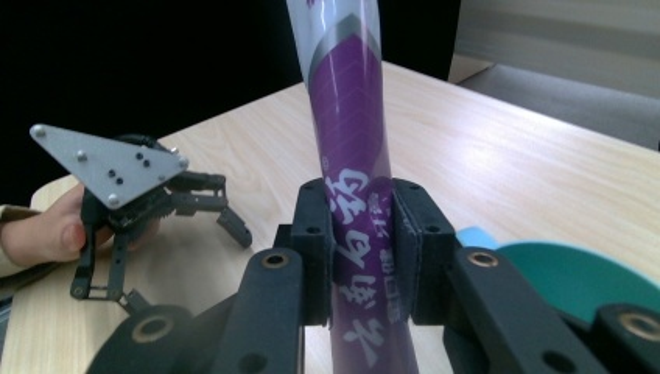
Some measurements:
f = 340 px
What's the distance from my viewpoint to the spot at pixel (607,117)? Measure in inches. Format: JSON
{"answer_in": 64.0}
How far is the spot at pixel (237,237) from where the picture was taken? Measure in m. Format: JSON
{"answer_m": 0.319}
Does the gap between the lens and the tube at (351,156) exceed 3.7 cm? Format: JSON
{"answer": true}
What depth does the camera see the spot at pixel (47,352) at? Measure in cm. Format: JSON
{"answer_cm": 26.9}
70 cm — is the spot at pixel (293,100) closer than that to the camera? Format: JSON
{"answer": true}
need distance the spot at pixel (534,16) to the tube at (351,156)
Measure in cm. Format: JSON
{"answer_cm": 177.7}
